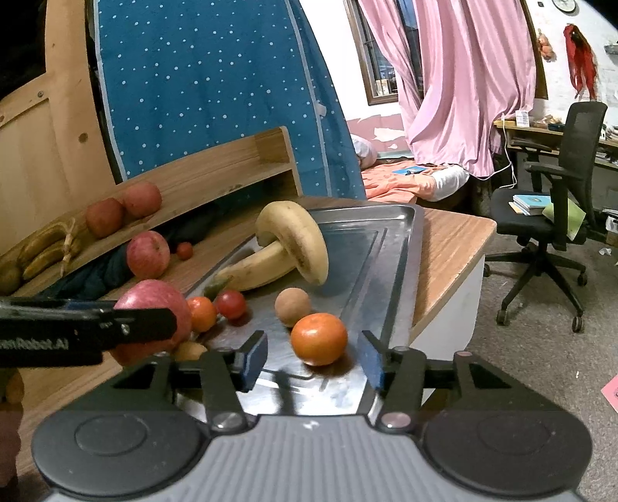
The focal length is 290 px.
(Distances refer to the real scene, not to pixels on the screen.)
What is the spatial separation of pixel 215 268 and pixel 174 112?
36.3cm

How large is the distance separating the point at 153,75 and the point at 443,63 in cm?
208.7

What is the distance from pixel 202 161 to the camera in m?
0.488

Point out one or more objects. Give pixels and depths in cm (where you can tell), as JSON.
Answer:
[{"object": "brown round fruit", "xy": [292, 307], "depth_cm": 19.0}, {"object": "small tomato", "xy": [231, 304], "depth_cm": 21.6}, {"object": "metal tray", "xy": [401, 246]}]

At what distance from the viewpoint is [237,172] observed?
0.521 m

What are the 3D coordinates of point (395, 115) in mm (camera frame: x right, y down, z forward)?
(806, -1472, 2394)

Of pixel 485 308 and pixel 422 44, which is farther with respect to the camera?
pixel 422 44

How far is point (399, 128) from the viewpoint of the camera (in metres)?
2.410

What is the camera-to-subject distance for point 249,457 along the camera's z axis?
0.042 m

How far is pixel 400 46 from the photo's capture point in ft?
5.862

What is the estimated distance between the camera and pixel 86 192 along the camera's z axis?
36.9cm

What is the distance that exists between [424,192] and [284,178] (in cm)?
114.6

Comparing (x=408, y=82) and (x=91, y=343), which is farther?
(x=408, y=82)

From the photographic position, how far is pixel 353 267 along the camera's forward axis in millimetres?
254

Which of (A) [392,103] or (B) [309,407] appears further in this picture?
(A) [392,103]

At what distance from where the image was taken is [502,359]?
0.877 metres

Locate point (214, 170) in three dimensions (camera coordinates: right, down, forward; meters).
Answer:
(-0.188, -0.187, 0.505)

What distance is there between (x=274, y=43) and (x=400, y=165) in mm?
1723
